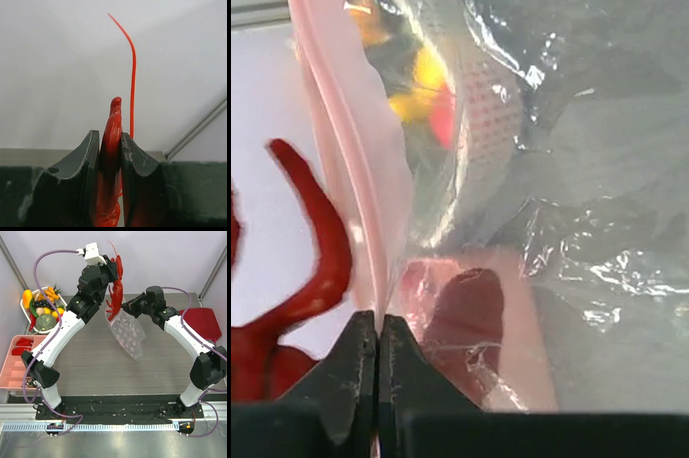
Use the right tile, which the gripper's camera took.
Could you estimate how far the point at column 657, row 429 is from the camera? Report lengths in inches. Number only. 1.4
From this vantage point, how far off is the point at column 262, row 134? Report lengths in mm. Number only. 718
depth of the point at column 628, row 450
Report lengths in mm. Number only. 34
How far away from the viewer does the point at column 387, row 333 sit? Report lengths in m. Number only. 0.121
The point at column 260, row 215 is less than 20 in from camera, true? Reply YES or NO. NO
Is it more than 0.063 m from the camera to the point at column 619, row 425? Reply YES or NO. NO
